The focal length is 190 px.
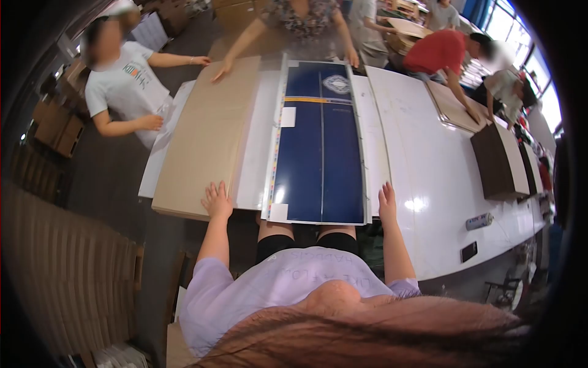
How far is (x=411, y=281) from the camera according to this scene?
0.325m

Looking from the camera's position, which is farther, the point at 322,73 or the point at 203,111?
the point at 322,73

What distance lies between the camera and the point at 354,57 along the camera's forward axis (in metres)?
0.824

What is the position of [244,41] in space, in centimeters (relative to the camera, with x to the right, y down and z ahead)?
(-20.7, -78.5, 82.5)

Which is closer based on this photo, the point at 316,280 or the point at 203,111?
the point at 316,280

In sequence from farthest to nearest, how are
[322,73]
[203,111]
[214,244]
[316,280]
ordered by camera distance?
[322,73] > [203,111] > [214,244] > [316,280]

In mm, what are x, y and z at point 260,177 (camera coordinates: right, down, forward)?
(-84, -15, 751)

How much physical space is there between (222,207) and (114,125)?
0.795 m

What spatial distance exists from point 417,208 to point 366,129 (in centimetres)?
42.4

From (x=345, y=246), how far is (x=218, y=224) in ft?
2.918

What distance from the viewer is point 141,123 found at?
68.7 centimetres

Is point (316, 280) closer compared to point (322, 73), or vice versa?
point (316, 280)

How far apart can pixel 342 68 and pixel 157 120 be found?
1.074 metres

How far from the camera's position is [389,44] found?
54.28 inches

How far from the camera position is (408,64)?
95.6 cm

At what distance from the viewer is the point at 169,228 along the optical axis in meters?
1.295

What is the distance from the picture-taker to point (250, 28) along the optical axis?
0.788m

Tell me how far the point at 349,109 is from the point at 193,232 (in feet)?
4.291

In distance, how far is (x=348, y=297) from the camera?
91 mm

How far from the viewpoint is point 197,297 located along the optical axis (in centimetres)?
25.2

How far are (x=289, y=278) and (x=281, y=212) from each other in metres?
0.397

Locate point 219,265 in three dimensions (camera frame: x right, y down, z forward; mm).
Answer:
(-166, 223, 445)

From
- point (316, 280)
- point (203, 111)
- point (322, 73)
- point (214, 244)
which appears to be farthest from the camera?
point (322, 73)
